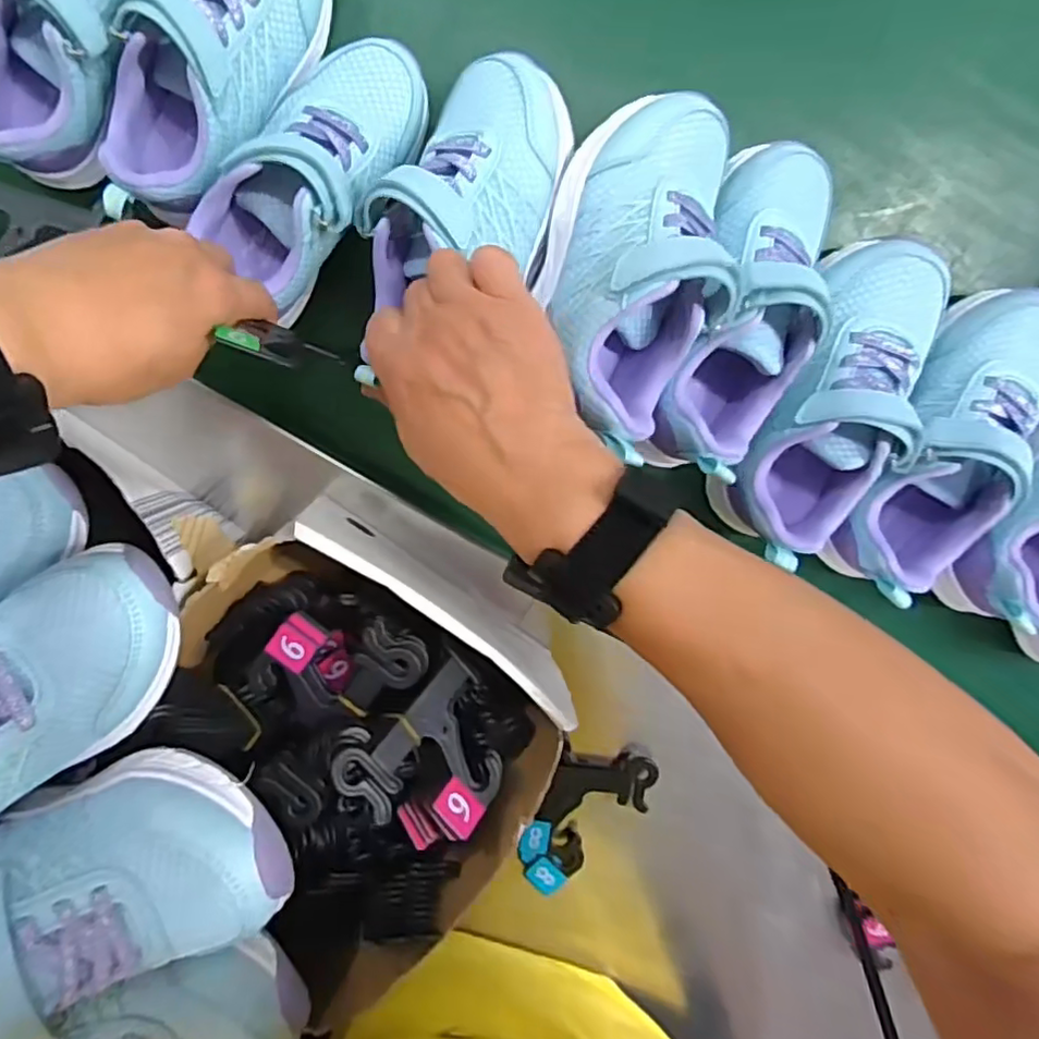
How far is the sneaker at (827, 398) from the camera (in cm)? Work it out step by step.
Edges: (932, 249), (768, 560)
True size parallel to the image plane ~ 19.3 cm
Size in pixels = sqrt((932 - 768)**2 + (560 - 249)**2) = 352 px
Focal length ~ 670 px
Depth = focal length * true size / size in pixels = 670 * 19.3 / 352 = 36.7 cm
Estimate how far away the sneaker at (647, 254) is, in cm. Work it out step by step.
Edges: (697, 94), (610, 447)
True size parallel to the image plane ~ 17.3 cm
Size in pixels = sqrt((697 - 610)**2 + (447 - 94)**2) = 364 px
Depth = focal length * true size / size in pixels = 670 * 17.3 / 364 = 31.8 cm
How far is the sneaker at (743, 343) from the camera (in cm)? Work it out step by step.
Edges: (805, 145), (707, 474)
True size parallel to the image plane ~ 17.2 cm
Size in pixels = sqrt((805 - 707)**2 + (474 - 145)**2) = 343 px
Depth = focal length * true size / size in pixels = 670 * 17.2 / 343 = 33.6 cm
